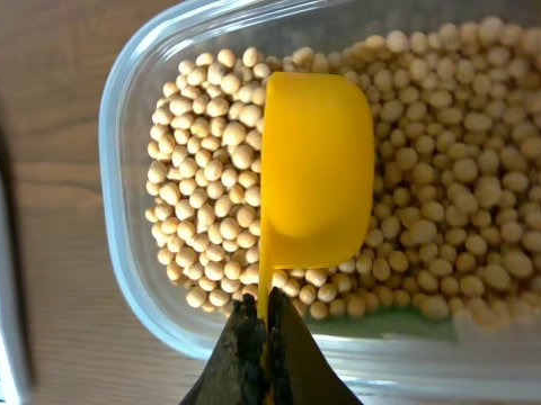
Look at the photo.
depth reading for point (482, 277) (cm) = 11.0
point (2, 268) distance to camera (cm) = 23.6
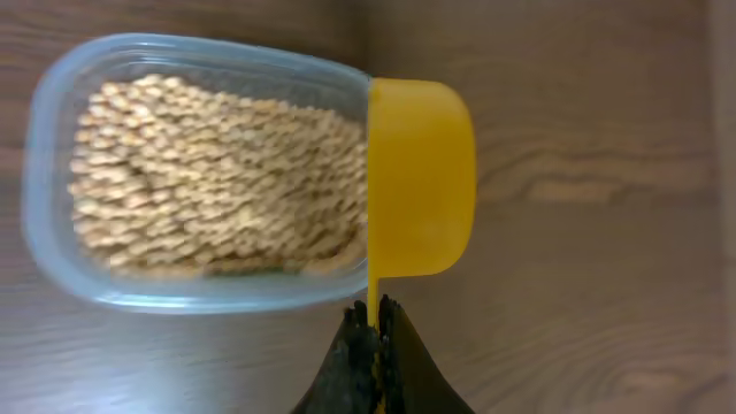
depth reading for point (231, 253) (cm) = 18.5
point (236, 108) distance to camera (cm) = 19.3
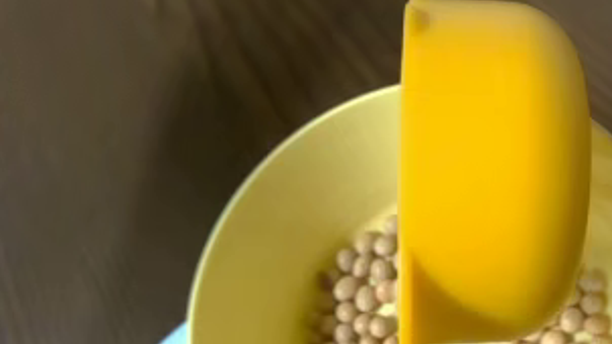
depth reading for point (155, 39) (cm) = 37.9
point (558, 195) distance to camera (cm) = 9.4
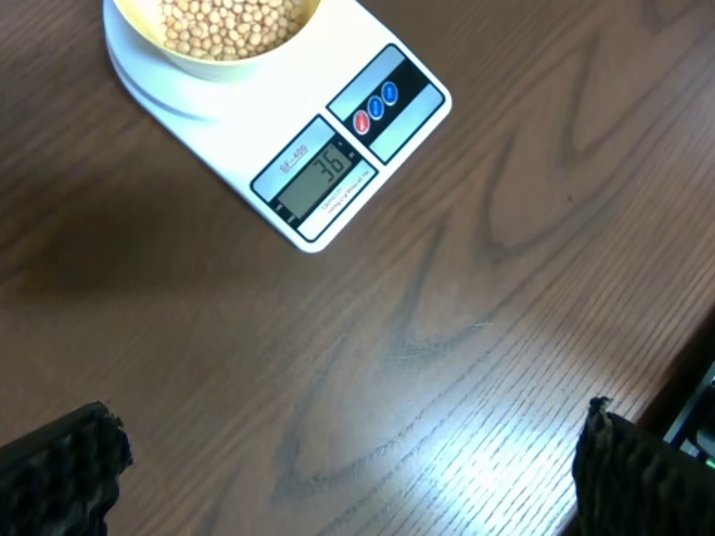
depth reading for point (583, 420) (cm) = 33.6
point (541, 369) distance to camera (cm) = 33.7
